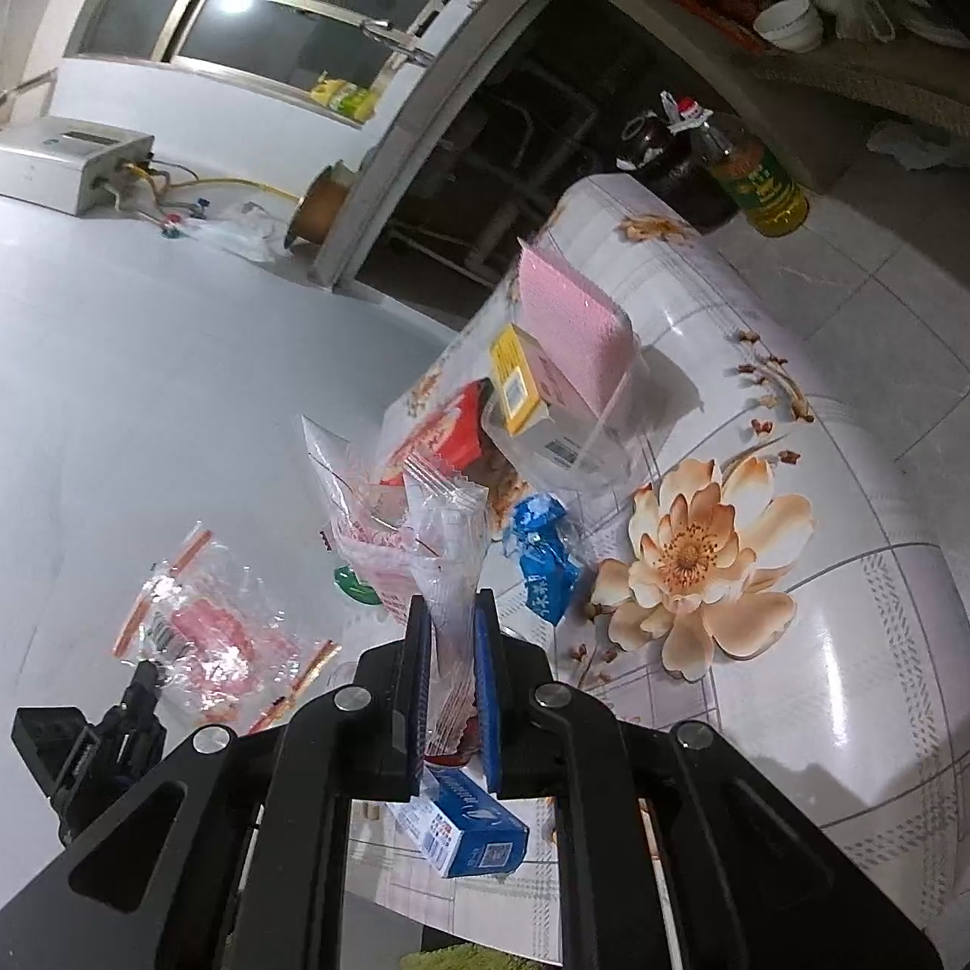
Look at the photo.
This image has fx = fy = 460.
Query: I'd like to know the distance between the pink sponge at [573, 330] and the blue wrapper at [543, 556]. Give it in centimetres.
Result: About 13.0 cm.
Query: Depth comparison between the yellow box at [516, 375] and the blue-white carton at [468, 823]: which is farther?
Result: The yellow box.
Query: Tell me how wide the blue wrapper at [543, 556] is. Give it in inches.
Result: About 1.2 in.
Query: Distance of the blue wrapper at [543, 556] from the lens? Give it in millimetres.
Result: About 267 mm.
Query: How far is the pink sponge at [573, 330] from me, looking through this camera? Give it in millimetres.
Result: About 229 mm.
